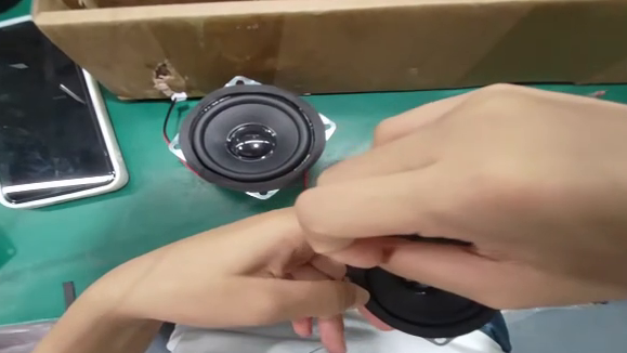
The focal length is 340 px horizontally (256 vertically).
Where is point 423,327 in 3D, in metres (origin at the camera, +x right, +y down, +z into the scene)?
(0.049, 0.090, 0.144)

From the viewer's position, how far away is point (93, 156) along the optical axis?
0.183 m

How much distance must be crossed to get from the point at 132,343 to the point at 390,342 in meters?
0.206

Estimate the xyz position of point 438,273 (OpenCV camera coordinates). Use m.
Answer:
(0.037, 0.039, 0.101)

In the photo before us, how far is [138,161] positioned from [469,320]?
0.206 meters

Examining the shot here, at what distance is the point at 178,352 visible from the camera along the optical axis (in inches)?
10.81

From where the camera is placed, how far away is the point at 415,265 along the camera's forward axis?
0.346ft

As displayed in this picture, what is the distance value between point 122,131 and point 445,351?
331mm

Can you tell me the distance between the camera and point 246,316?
109mm

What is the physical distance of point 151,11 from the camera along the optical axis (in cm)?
14.0

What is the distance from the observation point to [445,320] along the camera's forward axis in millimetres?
146

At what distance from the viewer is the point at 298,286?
4.67 inches

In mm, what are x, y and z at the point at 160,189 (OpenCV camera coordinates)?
(-91, 10, 192)

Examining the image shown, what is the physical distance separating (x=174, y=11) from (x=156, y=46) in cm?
2.2

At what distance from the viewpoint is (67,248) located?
17.7cm

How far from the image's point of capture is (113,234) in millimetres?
182
